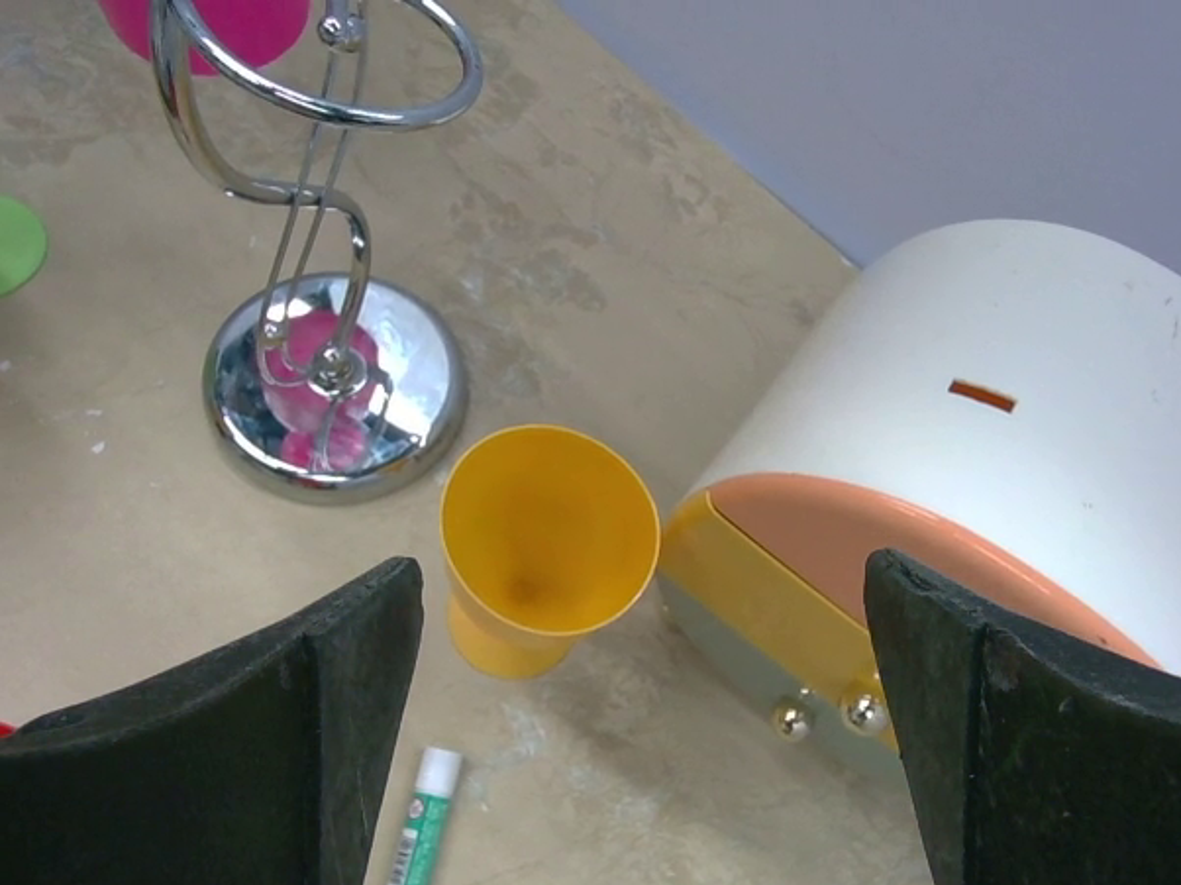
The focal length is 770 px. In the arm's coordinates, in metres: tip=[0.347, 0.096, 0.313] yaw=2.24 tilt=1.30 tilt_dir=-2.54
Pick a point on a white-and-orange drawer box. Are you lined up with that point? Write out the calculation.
White-and-orange drawer box: pixel (1021, 413)
Spot straight below the gripper: (506, 717)
Gap right in the image: about 0.149 m
Gap up in the image: about 0.080 m
Image right, in the arm's axes = (cos(yaw), sin(yaw)) = (cos(2.24), sin(2.24)) = (-0.620, 0.784)
Image up, in the arm's axes = (-sin(yaw), cos(yaw)) = (-0.784, -0.620)
Move = gap right * image right + gap up * image up = 0.149 * (-0.620, 0.784) + 0.080 * (-0.784, -0.620) = (-0.155, 0.067) m
Target = tip + move = (0.347, 0.096) + (-0.155, 0.067) = (0.192, 0.163) m
Distance to move = sqrt((-0.155)^2 + 0.067^2) = 0.169 m
Lined up (within 0.02 m)? 0.169 >= 0.02, so no
